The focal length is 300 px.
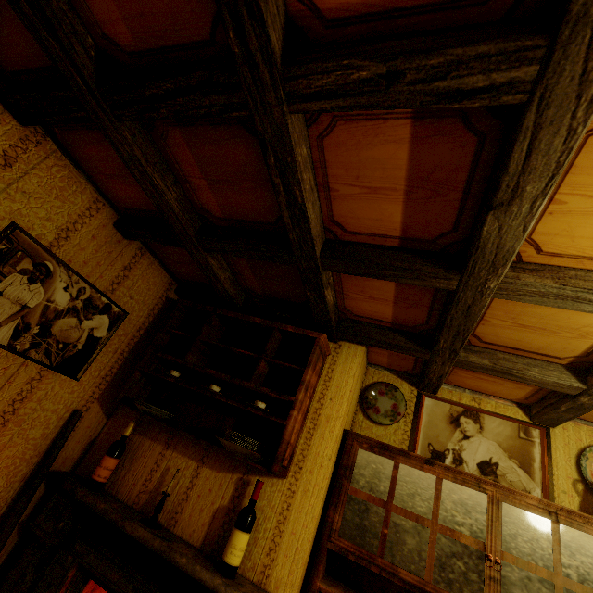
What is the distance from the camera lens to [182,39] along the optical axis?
3.51 ft

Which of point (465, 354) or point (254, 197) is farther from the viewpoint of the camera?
point (465, 354)

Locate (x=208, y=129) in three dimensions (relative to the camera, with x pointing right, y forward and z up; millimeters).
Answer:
(-396, 1340, 756)

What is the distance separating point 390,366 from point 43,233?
2.79 meters

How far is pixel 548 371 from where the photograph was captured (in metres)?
1.81

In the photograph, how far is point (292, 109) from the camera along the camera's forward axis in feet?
3.34

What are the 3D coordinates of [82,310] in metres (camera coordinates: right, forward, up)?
(-1.52, 2.10, -0.10)

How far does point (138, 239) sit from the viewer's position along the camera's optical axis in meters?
2.23

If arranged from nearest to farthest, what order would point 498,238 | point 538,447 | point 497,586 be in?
point 498,238 → point 497,586 → point 538,447

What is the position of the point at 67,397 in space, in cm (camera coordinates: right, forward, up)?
(-164, 212, -73)

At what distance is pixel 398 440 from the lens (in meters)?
2.45

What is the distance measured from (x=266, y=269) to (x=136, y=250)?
1132mm

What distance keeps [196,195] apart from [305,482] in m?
1.92

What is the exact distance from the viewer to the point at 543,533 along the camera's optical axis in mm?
1650

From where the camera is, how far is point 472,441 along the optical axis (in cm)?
233

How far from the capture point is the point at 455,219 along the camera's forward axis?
49.8 inches

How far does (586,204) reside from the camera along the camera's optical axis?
1.03m

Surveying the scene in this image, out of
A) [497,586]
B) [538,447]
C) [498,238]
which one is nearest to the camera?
[498,238]

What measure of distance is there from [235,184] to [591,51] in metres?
1.33

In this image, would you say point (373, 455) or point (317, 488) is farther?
point (373, 455)

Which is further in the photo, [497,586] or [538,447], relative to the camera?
[538,447]

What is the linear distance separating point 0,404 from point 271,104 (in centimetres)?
225

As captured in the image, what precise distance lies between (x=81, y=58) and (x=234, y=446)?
6.66 feet
